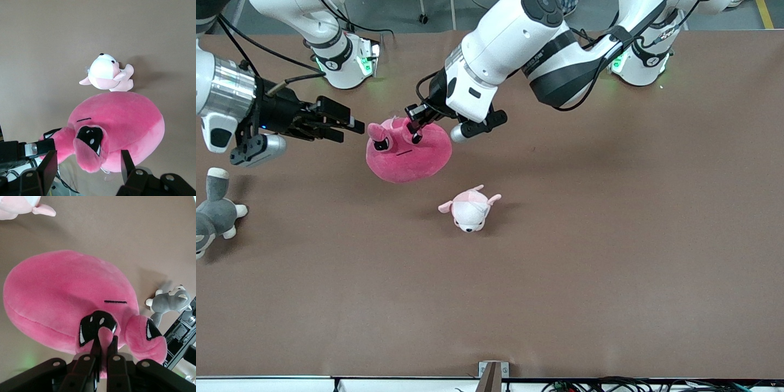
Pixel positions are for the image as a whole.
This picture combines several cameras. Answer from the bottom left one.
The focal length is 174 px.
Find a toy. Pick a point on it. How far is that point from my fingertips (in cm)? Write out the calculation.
Where the fingertips would meet: pixel (106, 352), depth ≈ 16.4 cm
Toy: pixel (61, 293), depth ≈ 19.4 cm
Ahead = object depth - fingertip depth = 19.4 - 16.4 = 3.0 cm
Right of the fingertips ≈ -5.1 cm
Down from the fingertips ≈ -5.5 cm
Total distance = √(ahead² + right² + down²) = √(3.0² + (-5.1)² + (-5.5)²) = 8.1 cm
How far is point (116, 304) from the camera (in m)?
0.201
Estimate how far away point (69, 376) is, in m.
0.094
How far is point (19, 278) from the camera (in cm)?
19.5
